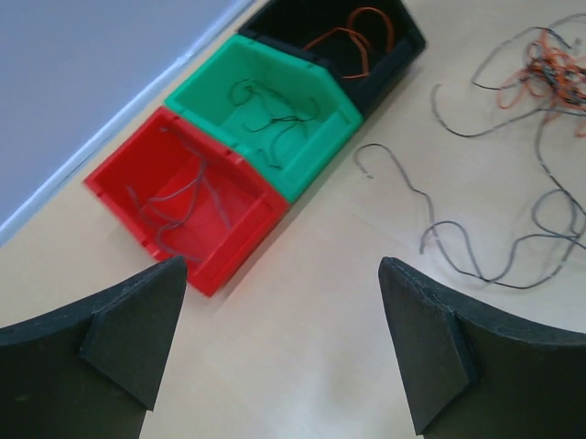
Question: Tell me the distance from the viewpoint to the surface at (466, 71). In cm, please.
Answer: Approximately 40.0 centimetres.

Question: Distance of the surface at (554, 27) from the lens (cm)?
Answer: Approximately 39.4 centimetres.

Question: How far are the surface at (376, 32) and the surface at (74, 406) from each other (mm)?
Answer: Approximately 460 millimetres.

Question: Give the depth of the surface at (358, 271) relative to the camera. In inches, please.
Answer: Approximately 13.2 inches.

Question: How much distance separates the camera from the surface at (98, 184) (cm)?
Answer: Approximately 37.4 centimetres.

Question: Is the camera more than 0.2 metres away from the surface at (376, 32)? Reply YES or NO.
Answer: YES.

